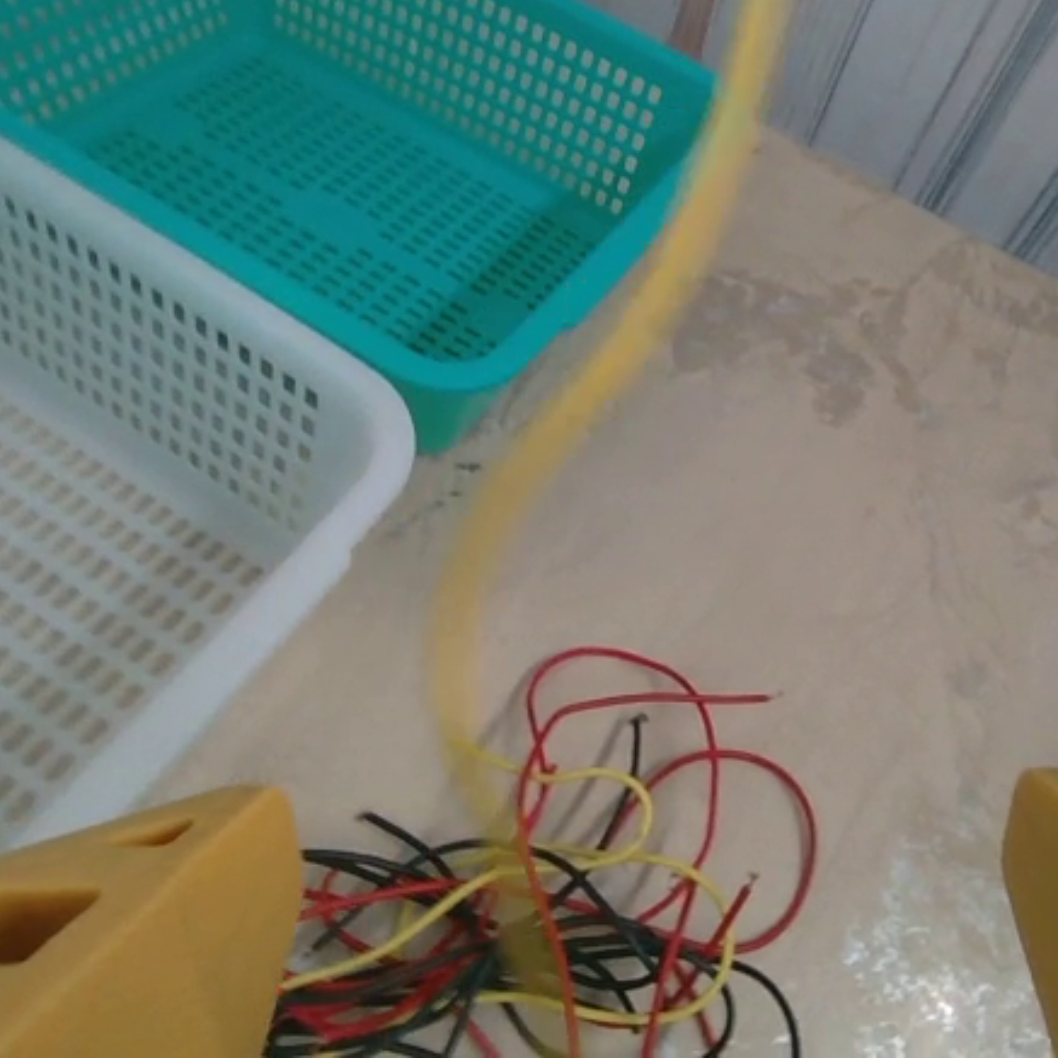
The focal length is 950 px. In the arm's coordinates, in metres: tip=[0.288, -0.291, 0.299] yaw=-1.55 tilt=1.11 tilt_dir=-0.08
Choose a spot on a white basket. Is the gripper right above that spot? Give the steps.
White basket: at (129, 470)
Going straight down, the gripper lands: below the image
Gap right in the image ≈ -0.169 m
Gap up in the image ≈ 0.210 m
Image right, in the arm's axes = (cos(yaw), sin(yaw)) = (cos(-1.55), sin(-1.55)) = (0.021, -1.000)
Image up, in the arm's axes = (-sin(yaw), cos(yaw)) = (1.000, 0.021)
Move = gap right * image right + gap up * image up = -0.169 * (0.021, -1.000) + 0.210 * (1.000, 0.021) = (0.206, 0.173) m
Target = tip + move = (0.288, -0.291) + (0.206, 0.173) = (0.494, -0.118) m
Distance to move = sqrt(0.206^2 + 0.173^2) = 0.269 m
Lined up (within 0.02 m)? 0.269 >= 0.02, so no
